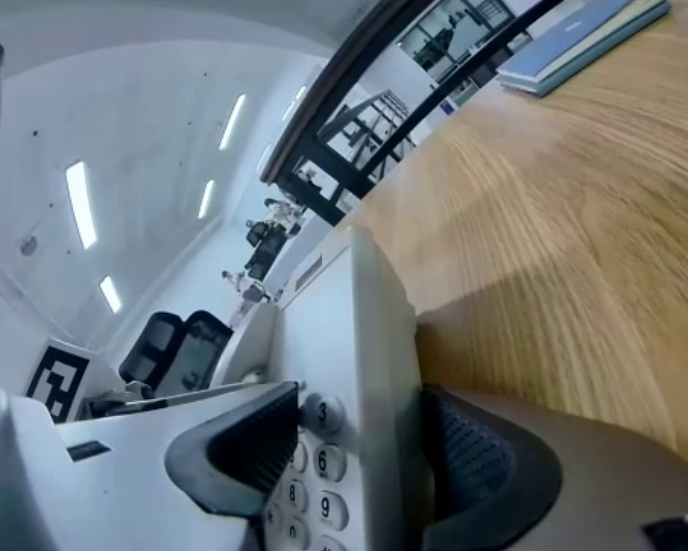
Which is nearer in depth, the spot at pixel (x=565, y=255) or the spot at pixel (x=409, y=79)?
The spot at pixel (x=565, y=255).
How far is the spot at pixel (x=485, y=76) from the spot at pixel (x=401, y=275)?
6.71 meters.
What distance is the spot at pixel (x=401, y=275) from the camera at?
0.21 meters.
Estimate depth: the spot at pixel (x=278, y=117).
4.08 meters.
Camera distance of the spot at pixel (x=385, y=339)?
0.09 meters.
How far does the camera sit from the spot at pixel (x=485, y=76)?
3.80 meters.
